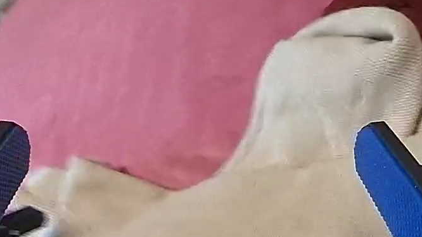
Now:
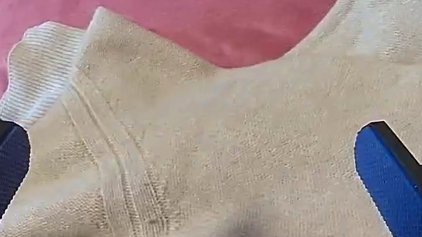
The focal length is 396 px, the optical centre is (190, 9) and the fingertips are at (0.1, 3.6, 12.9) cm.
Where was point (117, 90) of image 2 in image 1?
[94, 220]
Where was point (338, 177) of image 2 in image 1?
out of view
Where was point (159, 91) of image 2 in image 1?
[125, 217]
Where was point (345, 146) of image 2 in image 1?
out of view
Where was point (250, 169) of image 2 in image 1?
out of view
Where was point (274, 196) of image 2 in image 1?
out of view
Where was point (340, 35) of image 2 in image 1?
[255, 152]
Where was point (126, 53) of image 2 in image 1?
[99, 192]
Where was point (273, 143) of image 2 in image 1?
out of view
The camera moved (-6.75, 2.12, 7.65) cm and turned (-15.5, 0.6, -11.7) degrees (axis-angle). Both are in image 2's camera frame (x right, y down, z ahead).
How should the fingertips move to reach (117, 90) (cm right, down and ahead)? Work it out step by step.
In image 1: (94, 220)
Lens distortion: too large to triangulate
Depth by eye: about 29.2 cm
Right of the camera: about -5.5 cm
Down from the camera: about 6.2 cm
From the fingertips = (right, down, depth) - fingertips = (-5.5, 6.2, 29.2) - (0.1, 3.6, 12.9) = (-5.6, 2.6, 16.3) cm
Would closing now pinch that exact spot? no
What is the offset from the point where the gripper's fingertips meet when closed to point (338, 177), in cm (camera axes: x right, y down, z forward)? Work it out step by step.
In image 1: out of view, so can't triangulate
Depth by eye: about 17.5 cm
Right of the camera: about 7.4 cm
Down from the camera: about 8.4 cm
From the fingertips = (right, down, depth) - fingertips = (7.4, 8.4, 17.5) - (0.1, 3.6, 12.9) = (7.3, 4.8, 4.6) cm
Would closing now pinch that exact spot? no
